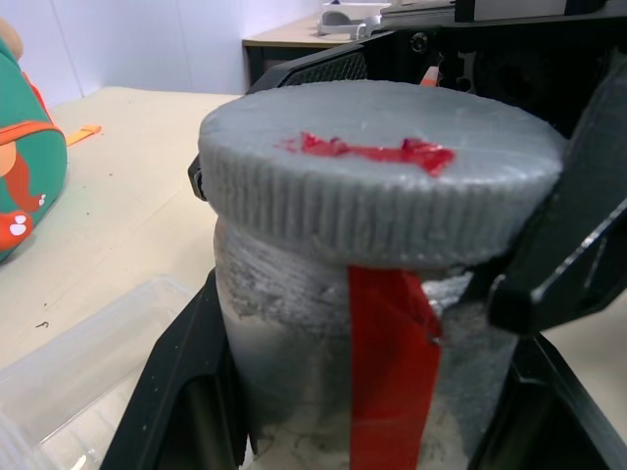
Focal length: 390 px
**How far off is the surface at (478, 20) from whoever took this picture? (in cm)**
approx. 9.6 centimetres

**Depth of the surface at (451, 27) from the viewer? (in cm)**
approx. 9.6 centimetres

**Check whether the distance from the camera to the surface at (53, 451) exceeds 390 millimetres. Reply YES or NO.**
NO

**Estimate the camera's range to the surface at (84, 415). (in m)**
approx. 0.199 metres

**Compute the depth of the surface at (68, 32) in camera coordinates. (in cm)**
approx. 64.3 centimetres

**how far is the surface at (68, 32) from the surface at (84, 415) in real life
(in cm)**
approx. 69.1 centimetres

